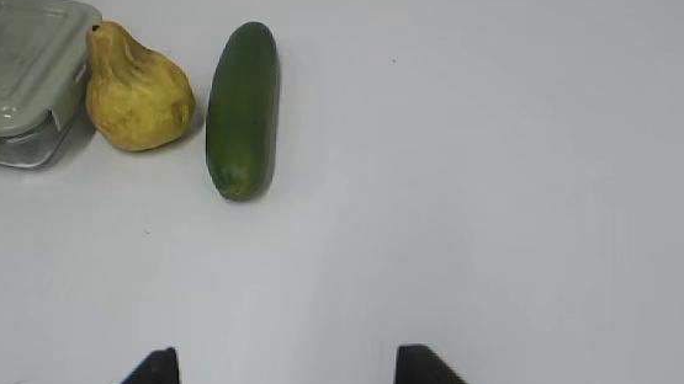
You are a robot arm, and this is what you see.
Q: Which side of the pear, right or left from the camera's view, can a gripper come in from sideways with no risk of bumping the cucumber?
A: Left.
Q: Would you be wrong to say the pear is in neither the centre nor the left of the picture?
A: Yes.
